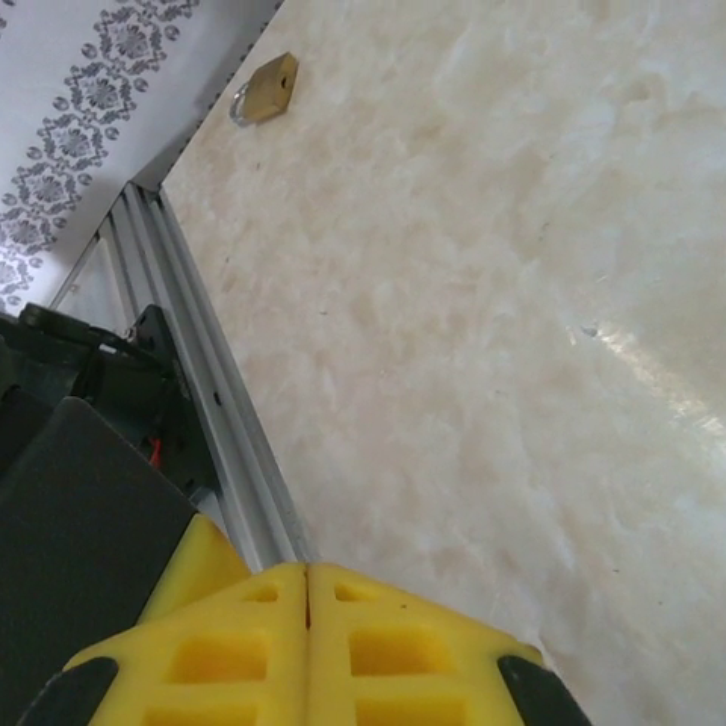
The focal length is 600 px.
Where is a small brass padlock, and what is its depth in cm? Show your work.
Pixel: (263, 97)
Edge pixels: (240, 125), (296, 61)
Apparent size = sqrt((296 - 240)^2 + (125 - 61)^2) = 85 px
Actual size ≈ 6.7 cm
Distance = focal length * actual size / apparent size = 600 * 6.7 / 85 = 47.3 cm
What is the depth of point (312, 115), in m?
0.435
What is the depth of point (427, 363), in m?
0.299
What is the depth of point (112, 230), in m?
0.661
